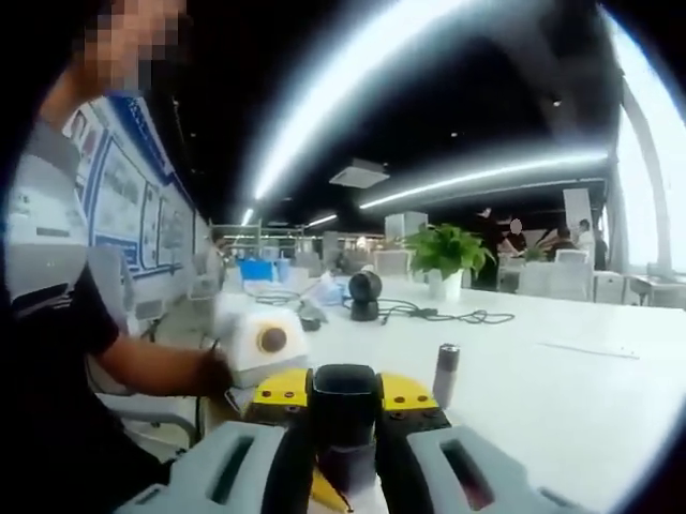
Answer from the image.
Q: When you look at this photo, can you tell me which of the two, the spot at (258, 101) or the spot at (222, 304), is positioned farther away from the camera that took it?
A: The spot at (258, 101)
Q: Depth of the spot at (403, 107) from the viewer?
A: Roughly 2.181 m
Q: I want the one farther from the camera, the spot at (503, 351) or the spot at (206, 366).
A: The spot at (503, 351)
Q: Which one is farther, camera-wise: the spot at (455, 286) or the spot at (351, 149)?
A: The spot at (351, 149)
